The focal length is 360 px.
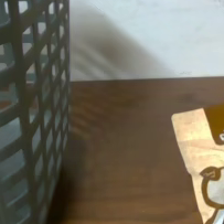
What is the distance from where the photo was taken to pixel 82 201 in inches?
14.26

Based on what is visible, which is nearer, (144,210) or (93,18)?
(144,210)

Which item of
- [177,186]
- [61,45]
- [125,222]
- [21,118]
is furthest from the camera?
[177,186]

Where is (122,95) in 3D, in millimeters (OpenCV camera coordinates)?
(17, -26, 574)

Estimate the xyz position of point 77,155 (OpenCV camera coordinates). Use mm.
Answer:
(-40, 52, 435)

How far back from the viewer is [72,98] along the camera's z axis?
0.57 m

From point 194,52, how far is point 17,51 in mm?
449

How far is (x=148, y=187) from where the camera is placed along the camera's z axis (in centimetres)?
37.4

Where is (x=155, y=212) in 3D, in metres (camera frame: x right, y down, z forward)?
(0.042, 0.097, 0.342)

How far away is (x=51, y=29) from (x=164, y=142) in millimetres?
234

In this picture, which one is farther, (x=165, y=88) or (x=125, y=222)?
(x=165, y=88)

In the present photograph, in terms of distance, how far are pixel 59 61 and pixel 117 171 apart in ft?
0.51

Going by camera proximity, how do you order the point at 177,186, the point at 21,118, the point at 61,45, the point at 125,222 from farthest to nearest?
the point at 177,186 > the point at 125,222 > the point at 61,45 > the point at 21,118

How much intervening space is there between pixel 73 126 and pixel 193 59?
24.4 cm

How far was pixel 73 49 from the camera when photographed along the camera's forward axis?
0.60 m

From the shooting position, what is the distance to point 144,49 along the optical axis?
59.7 centimetres

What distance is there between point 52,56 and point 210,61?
393mm

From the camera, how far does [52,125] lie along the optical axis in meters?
0.29

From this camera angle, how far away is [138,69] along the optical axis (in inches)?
24.23

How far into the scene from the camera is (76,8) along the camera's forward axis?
0.57 metres

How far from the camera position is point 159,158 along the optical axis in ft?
1.38

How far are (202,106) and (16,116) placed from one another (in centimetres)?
36.8

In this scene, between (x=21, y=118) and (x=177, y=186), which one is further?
(x=177, y=186)
